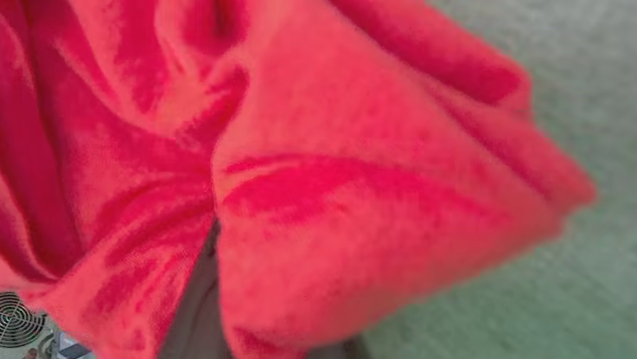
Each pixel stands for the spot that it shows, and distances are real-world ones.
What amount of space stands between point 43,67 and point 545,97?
134 mm

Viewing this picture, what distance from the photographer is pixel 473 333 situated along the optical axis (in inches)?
4.06

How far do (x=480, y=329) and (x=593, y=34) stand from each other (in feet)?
0.216

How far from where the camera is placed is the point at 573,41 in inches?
3.55

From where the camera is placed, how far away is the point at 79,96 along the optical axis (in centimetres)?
11.7

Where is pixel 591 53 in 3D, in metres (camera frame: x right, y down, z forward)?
(0.053, -0.025, 0.089)

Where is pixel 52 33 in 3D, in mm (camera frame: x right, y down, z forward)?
(-80, -44, 116)

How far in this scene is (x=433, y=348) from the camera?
107 millimetres

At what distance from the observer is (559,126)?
9.2cm

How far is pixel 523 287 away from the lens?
3.84 inches

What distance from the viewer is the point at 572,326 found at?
3.73 inches

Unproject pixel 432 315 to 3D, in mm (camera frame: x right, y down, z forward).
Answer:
(27, 32, 107)

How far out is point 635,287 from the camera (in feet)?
0.294

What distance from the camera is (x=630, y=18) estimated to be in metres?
0.086
